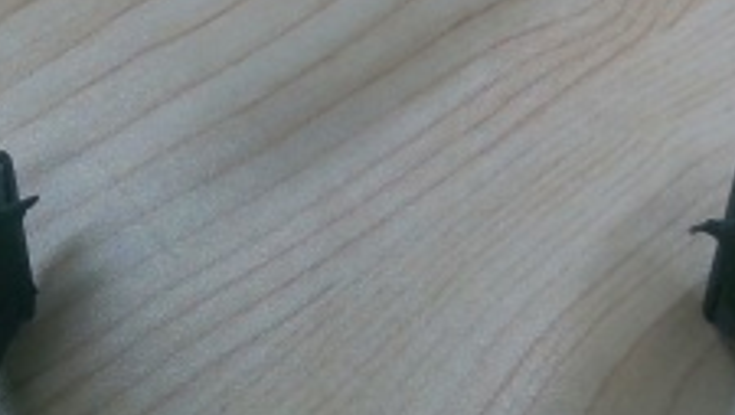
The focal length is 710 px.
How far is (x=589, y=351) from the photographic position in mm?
101

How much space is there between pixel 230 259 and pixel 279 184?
0.01 m

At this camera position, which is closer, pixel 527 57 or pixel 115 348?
pixel 115 348

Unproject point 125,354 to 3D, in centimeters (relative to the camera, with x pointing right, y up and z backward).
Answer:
(-3.3, -2.0, -9.4)

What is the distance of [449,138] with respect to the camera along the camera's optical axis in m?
0.11

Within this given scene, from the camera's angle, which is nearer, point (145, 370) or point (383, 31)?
point (145, 370)

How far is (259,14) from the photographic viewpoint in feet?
0.38

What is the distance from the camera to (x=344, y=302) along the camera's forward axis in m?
0.10

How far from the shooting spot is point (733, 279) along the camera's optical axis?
0.286 ft

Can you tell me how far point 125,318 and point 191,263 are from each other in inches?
0.46

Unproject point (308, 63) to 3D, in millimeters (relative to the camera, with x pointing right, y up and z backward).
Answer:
(-10, 23, -112)

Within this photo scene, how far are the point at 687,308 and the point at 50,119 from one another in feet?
0.32

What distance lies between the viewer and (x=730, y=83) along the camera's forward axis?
11.8 cm

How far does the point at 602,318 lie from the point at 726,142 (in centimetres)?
3.6

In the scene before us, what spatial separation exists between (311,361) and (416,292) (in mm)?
18

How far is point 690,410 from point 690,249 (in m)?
0.02

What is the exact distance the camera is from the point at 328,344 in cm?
9.8

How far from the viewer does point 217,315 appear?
0.10 meters

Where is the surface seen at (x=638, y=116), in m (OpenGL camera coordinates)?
(0.042, 0.014, -0.114)

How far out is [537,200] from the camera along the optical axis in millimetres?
108

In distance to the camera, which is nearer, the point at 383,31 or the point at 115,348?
the point at 115,348
